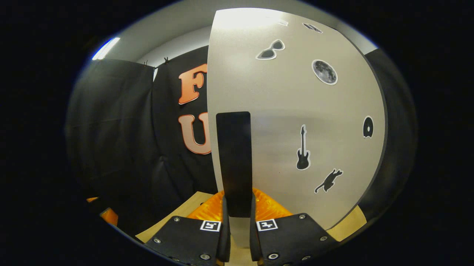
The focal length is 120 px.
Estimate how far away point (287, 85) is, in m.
0.137
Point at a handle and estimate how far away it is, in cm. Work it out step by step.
Position in the image: (233, 159)
Opposite edges: (220, 165), (251, 164)
Apparent size = √((251 − 220)² + (165 − 164)²) = 31 px
True size ≈ 3.3 cm
Depth = focal length × true size / apparent size = 120 × 3.3 / 31 = 12.8 cm
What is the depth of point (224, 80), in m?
0.149
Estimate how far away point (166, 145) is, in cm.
68.3
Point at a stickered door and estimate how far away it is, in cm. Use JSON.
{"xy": [314, 106], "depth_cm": 13.5}
